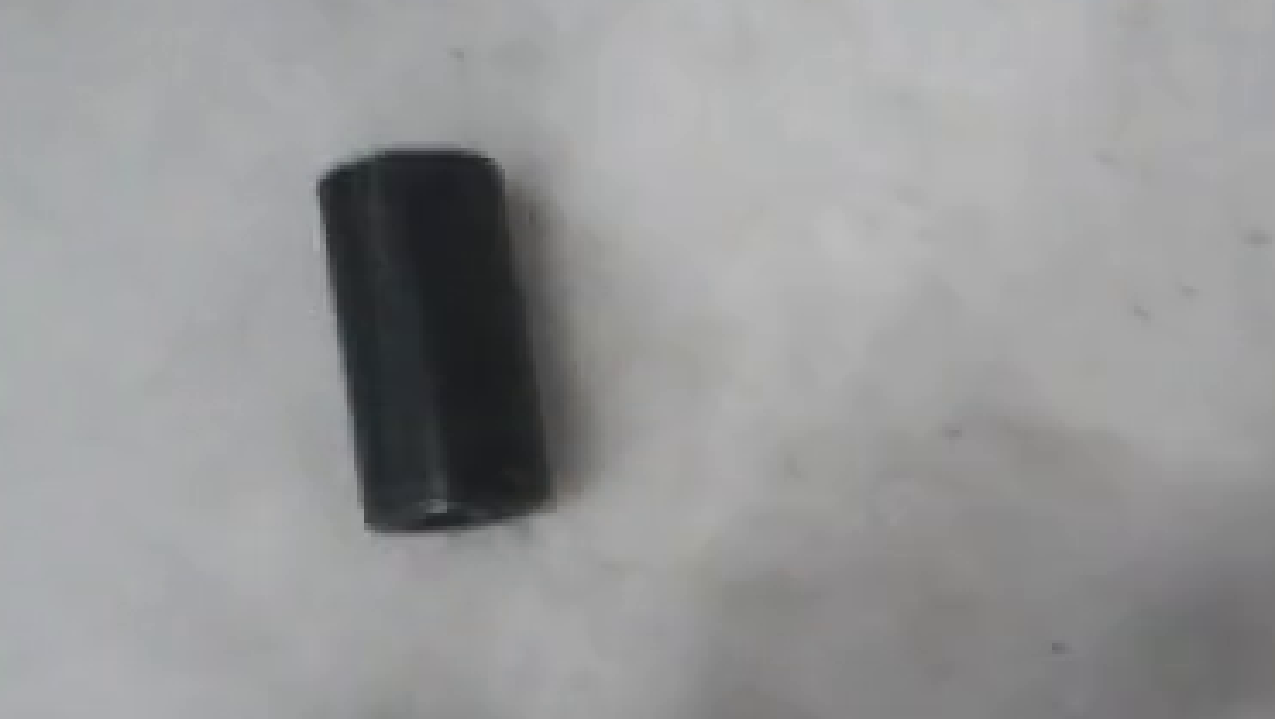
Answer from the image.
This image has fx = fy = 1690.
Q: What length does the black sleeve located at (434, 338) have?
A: Around 0.030 m.
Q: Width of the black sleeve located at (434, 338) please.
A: Around 0.015 m.
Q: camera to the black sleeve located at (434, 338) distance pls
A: Around 0.134 m.
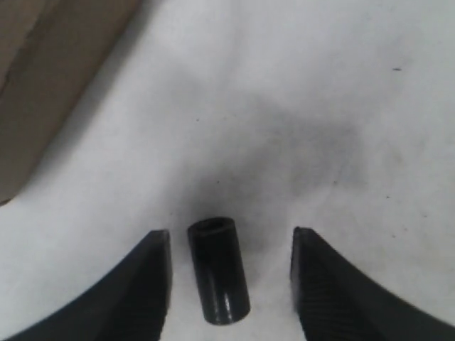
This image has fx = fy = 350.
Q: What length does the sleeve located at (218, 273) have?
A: Around 0.036 m.
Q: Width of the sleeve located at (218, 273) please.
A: Around 0.017 m.
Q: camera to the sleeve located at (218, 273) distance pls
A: Around 0.119 m.
